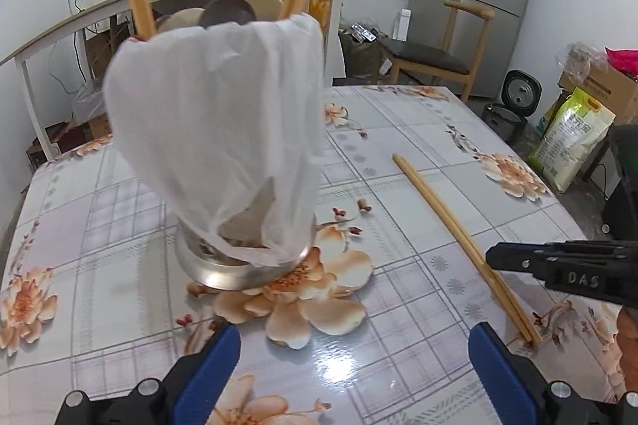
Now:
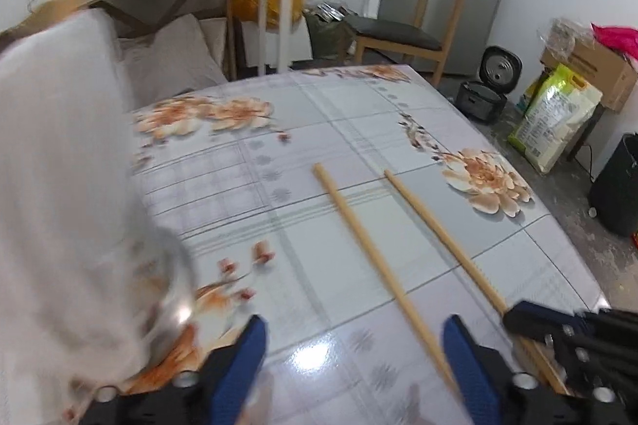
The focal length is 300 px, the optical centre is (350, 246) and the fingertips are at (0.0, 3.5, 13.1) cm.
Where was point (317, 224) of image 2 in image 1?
[400, 191]
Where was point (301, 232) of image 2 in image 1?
[389, 196]
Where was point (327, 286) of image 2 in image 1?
[411, 229]
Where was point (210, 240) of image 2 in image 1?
[323, 195]
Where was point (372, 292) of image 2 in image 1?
[442, 235]
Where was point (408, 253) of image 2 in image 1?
[464, 215]
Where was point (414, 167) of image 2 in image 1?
[461, 162]
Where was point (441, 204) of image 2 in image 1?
[482, 188]
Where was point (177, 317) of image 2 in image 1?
[303, 244]
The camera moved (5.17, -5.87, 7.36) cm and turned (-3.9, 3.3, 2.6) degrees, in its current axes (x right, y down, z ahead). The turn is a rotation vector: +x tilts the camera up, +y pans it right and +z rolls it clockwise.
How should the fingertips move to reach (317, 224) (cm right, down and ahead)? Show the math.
Same point in image 1: (400, 191)
Lens distortion: small
Corrected for the turn = (400, 191) rotated by (3.9, -3.3, -2.6) degrees = (380, 168)
Disparity in x = 380 - 317 = 63 px
Pixels from centre = 380 - 350 = 30 px
Depth = (focal length * move right - pixels from centre * move ahead) / disparity = (300 * 5.17 - 30 * 7.36) / 63 = (1551 - 220.8) / 63 = 1330.2 / 63 = 21.1 cm
Right of the camera = (x - centre x) * depth / focal length = (317 - 350) * 21.1 / 300 = -2.3 cm
Down from the camera = (y - centre y) * depth / focal length = (224 - 246) * 21.1 / 300 = -1.5 cm
Offset = (right, down, depth) - fingertips = (-2.3, -1.5, 21.1) - (0.0, 3.5, 13.1) = (-2.3, -5.0, 8.0) cm
Would closing now pinch that exact spot? no
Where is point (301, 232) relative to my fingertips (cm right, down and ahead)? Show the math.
Same point in image 1: (389, 196)
Lens distortion: small
Corrected for the turn = (389, 196) rotated by (3.9, -3.3, -2.6) degrees = (369, 174)
Disparity in x = 369 - 301 = 68 px
Pixels from centre = 369 - 350 = 19 px
Depth = (focal length * move right - pixels from centre * move ahead) / disparity = (300 * 5.17 - 19 * 7.36) / 68 = (1551 - 139.84) / 68 = 1411.16 / 68 = 20.8 cm
Right of the camera = (x - centre x) * depth / focal length = (301 - 350) * 20.8 / 300 = -3.4 cm
Down from the camera = (y - centre y) * depth / focal length = (232 - 246) * 20.8 / 300 = -1.0 cm
Offset = (right, down, depth) - fingertips = (-3.4, -1.0, 20.8) - (0.0, 3.5, 13.1) = (-3.4, -4.5, 7.7) cm
Would closing now pinch that exact spot? no
